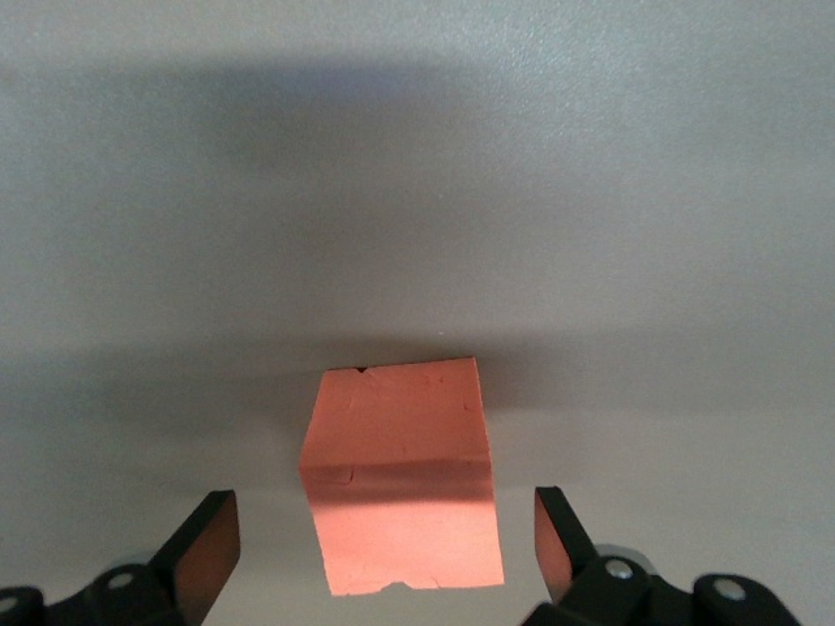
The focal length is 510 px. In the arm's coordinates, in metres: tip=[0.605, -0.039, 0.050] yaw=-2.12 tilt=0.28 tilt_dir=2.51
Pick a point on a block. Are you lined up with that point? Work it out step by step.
Block: at (403, 510)
Going straight down, the gripper lands at: (387, 498)
Offset right in the picture ≈ 0.005 m
Offset up in the picture ≈ 0.001 m
Picture right, in the arm's axes = (cos(yaw), sin(yaw)) = (cos(-2.12), sin(-2.12)) = (-0.522, -0.853)
Picture up, in the arm's axes = (-sin(yaw), cos(yaw)) = (0.853, -0.522)
Move = offset right × picture right + offset up × picture up = 0.005 × (-0.522, -0.853) + 0.001 × (0.853, -0.522) = (-0.002, -0.005) m
New position = tip + move = (0.605, -0.039) + (-0.002, -0.005) = (0.603, -0.044) m
Length of the move = √((-0.002)² + (-0.005)²) = 0.005 m
Lined up (within 0.02 m)? 0.005 < 0.02, so yes
